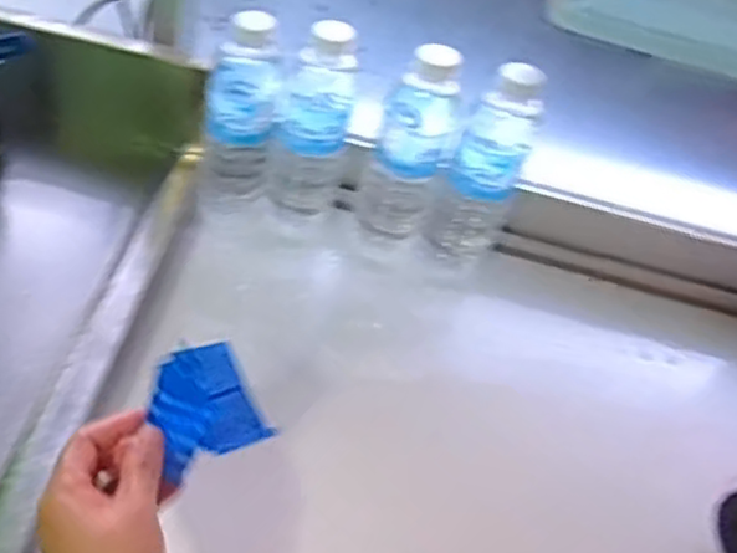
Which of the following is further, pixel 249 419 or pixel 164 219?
pixel 164 219

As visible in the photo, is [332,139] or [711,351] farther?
[711,351]

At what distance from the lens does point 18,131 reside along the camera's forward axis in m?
0.754

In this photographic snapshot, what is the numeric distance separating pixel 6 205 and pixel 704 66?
589 mm

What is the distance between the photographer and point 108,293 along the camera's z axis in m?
0.646

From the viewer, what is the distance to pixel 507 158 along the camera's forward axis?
0.684m

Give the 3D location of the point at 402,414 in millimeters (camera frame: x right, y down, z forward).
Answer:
(23, 110, 690)

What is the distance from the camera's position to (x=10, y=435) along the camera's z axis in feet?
1.796

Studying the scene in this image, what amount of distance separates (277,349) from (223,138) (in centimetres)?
18.3

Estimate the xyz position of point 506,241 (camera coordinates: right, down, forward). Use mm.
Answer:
(121, -33, 805)

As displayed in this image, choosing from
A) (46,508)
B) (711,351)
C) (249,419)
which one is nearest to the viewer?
(46,508)

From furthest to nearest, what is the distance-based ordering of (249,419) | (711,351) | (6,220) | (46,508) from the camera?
(711,351), (6,220), (249,419), (46,508)

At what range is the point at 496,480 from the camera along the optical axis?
68.4cm

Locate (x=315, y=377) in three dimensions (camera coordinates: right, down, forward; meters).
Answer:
(-0.046, 0.081, 0.684)

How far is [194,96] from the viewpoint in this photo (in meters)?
0.709

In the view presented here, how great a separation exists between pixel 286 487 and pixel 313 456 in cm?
3.5

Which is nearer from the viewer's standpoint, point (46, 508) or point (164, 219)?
point (46, 508)

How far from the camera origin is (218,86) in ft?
2.235

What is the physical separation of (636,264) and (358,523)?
0.362 m

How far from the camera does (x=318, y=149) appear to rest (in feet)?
2.296

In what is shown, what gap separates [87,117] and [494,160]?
384 mm

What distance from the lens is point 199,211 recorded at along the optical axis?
753 millimetres

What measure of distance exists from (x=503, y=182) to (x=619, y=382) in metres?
0.208
